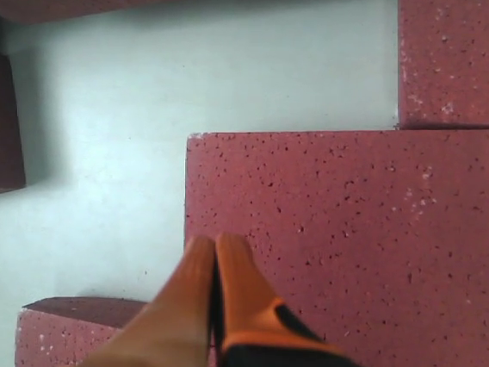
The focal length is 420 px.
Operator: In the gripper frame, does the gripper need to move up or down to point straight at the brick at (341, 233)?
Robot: down
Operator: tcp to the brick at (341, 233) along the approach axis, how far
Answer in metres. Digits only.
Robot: 0.083
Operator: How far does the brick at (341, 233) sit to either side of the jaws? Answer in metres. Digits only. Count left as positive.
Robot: -0.062
